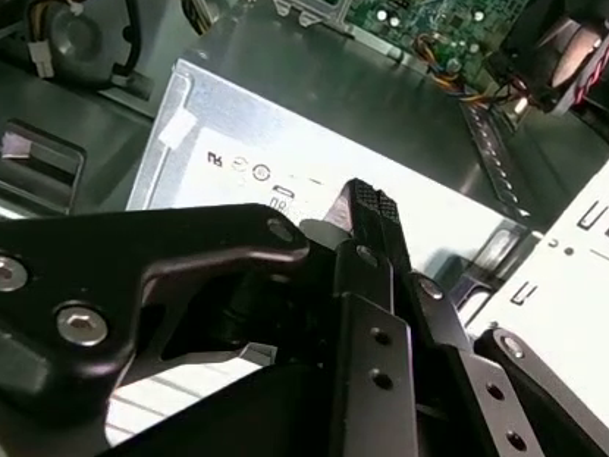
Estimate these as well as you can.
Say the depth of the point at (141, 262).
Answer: about 88 mm
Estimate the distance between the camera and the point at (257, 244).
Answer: about 106 mm
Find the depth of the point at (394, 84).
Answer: about 289 mm
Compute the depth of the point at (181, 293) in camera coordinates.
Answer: about 96 mm
